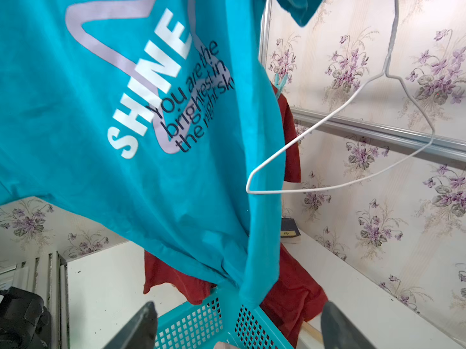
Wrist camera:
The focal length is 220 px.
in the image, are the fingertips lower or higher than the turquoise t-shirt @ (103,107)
Lower.
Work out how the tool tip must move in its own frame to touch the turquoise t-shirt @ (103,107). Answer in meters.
Left by 0.123 meters, up by 0.064 meters, forward by 0.142 meters.
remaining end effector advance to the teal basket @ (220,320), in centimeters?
23.6 centimeters.
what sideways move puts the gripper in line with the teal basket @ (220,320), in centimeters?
Left by 3.8 centimeters.
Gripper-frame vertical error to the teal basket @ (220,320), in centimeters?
Down by 35.3 centimeters.
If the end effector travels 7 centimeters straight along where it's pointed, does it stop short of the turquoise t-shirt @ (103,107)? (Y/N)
Y.
